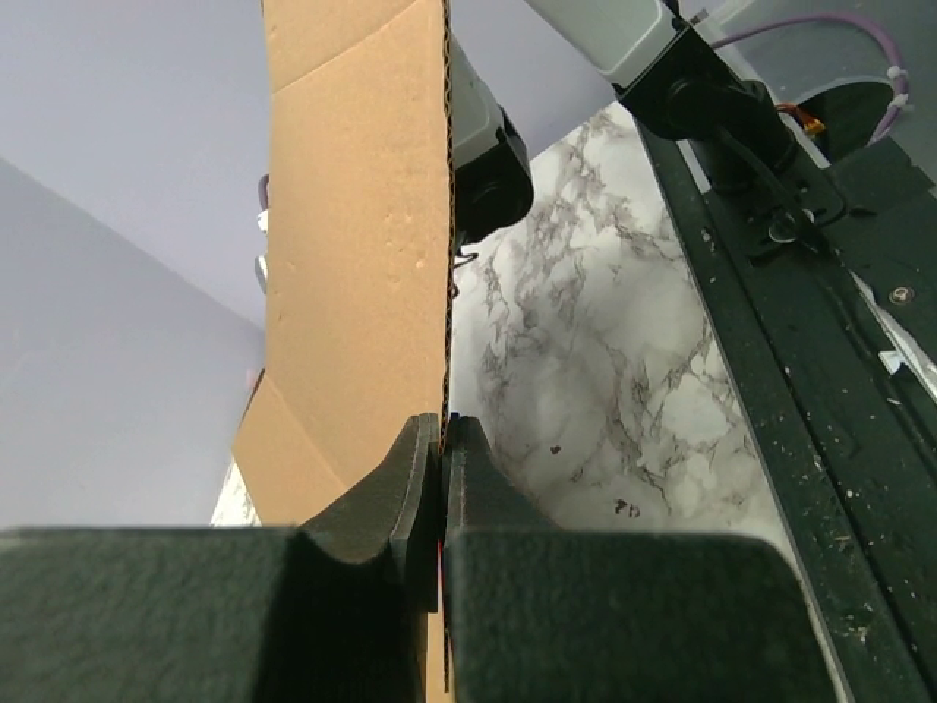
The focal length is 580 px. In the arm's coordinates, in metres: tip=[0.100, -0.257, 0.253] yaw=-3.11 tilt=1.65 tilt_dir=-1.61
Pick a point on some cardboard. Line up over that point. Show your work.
Cardboard: pixel (359, 257)
Going straight down, the gripper lands at: (780, 669)
Error right in the picture ≈ -0.030 m
Error up in the picture ≈ 0.086 m
Picture right, in the arm's axes = (cos(yaw), sin(yaw)) = (cos(-3.11), sin(-3.11)) = (-1.000, -0.032)
Picture up, in the arm's axes = (-sin(yaw), cos(yaw)) = (0.032, -1.000)
Move = error right × picture right + error up × picture up = -0.030 × (-1.000, -0.032) + 0.086 × (0.032, -1.000) = (0.033, -0.085) m
Target = tip + move = (0.100, -0.257) + (0.033, -0.085) = (0.133, -0.342) m
Distance to move = √(0.033² + (-0.085)²) = 0.091 m
Already lined up (within 0.02 m)? 0.091 ≥ 0.02, so no
